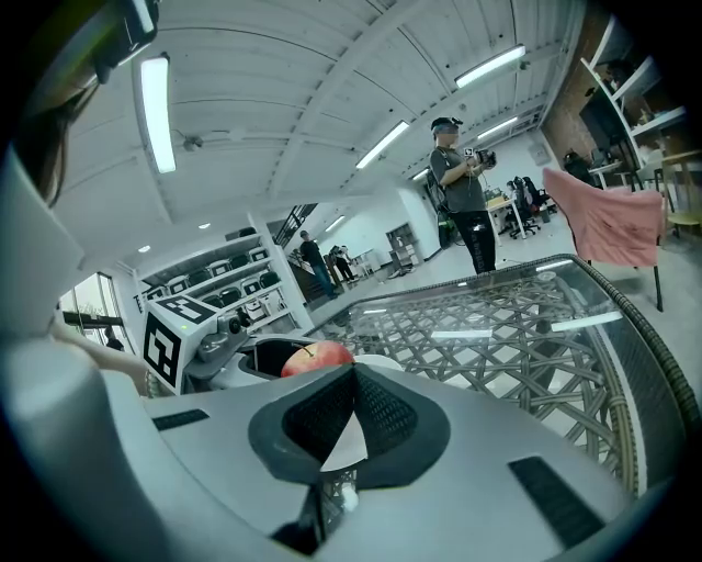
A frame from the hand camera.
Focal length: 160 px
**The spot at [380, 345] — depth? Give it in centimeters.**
28.9 cm.

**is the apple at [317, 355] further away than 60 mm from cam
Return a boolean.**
True

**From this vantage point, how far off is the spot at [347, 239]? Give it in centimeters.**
519.8 cm.

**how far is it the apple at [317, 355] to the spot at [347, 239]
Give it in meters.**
5.255 m.

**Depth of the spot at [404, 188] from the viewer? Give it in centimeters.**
459.7 cm.

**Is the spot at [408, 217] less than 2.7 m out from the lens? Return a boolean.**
False

